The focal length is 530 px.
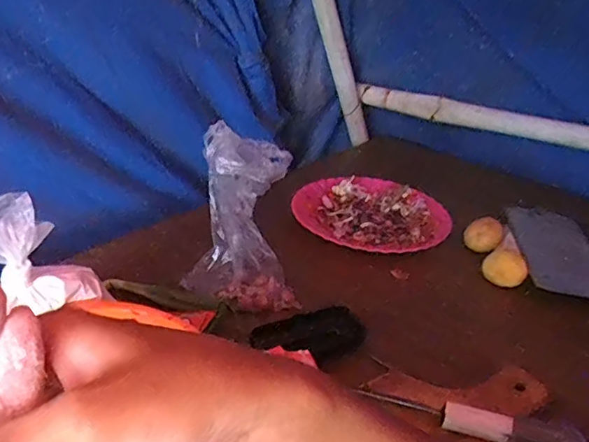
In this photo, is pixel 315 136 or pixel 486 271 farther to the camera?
pixel 315 136

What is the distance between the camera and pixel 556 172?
0.977 m

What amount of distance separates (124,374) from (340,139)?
1020 millimetres

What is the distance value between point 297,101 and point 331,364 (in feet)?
2.104

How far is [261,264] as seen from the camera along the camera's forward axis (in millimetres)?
557

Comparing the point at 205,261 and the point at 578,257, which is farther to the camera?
the point at 578,257

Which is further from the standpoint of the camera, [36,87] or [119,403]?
[36,87]

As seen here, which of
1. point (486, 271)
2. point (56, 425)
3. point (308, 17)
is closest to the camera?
point (56, 425)

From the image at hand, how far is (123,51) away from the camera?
0.780m

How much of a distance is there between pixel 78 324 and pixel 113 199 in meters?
0.675

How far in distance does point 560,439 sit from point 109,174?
0.690 metres

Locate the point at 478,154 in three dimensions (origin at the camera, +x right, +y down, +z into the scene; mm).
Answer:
(364, -133, 1055)

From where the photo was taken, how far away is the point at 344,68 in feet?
3.289

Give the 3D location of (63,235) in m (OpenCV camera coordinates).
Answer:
(-0.340, 0.021, 0.782)

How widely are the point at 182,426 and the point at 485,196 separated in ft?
3.533

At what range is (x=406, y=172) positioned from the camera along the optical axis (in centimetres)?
118.4

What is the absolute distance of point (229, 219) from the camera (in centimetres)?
53.0

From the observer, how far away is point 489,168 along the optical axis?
42.43 inches

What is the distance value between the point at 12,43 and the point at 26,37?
0.019 m

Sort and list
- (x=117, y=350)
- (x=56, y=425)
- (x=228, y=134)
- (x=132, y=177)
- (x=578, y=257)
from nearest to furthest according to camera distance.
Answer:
1. (x=56, y=425)
2. (x=117, y=350)
3. (x=228, y=134)
4. (x=578, y=257)
5. (x=132, y=177)

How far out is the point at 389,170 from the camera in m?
1.206

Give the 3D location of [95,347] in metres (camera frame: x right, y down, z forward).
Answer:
(-0.072, 0.046, 0.192)

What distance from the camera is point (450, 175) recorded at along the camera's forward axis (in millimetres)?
1140
